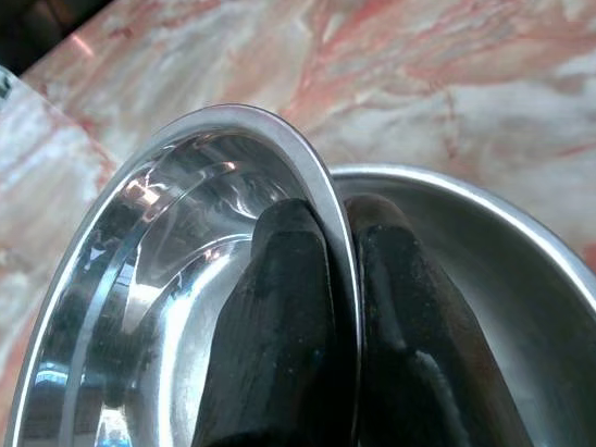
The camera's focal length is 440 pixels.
Operator: How far does the surface at [359, 30] lie from the point of view of this shot? Roughly is fine.
Robot: 0.27 meters.
Operator: Find which of the surface at [474, 154] and the surface at [73, 119] lies farther from the camera.
Robot: The surface at [73, 119].
Operator: Find the real distance, not the image one, between the surface at [302, 200] and the surface at [308, 77]. Roughly is fine.
Robot: 0.21 meters.
Operator: What is the true 3D distance from the surface at [269, 74] to the surface at [73, 119]? Roughly is fine.
Robot: 0.30 meters.
Operator: Give the depth of the surface at [308, 77] relative to the camera. Roughly is fine.
Robot: 0.27 meters.
Operator: Determine whether the surface at [100, 215] is located at a distance greater than 0.2 meters from the camera.
Robot: No.
Operator: closer to camera: the surface at [302, 200] or the surface at [269, 74]?
Robot: The surface at [302, 200].
